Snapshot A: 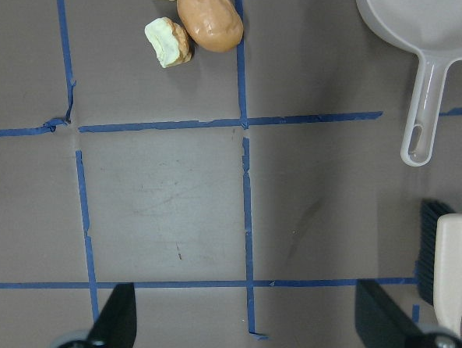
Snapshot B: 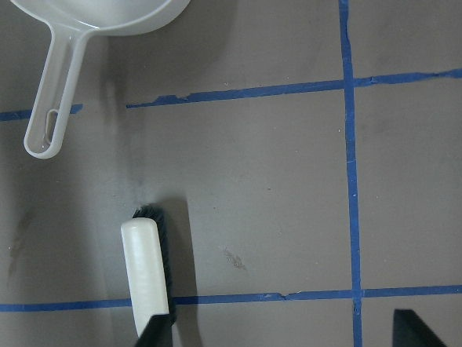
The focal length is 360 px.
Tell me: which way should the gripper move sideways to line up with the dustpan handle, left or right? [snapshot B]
left
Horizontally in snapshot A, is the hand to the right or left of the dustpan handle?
left
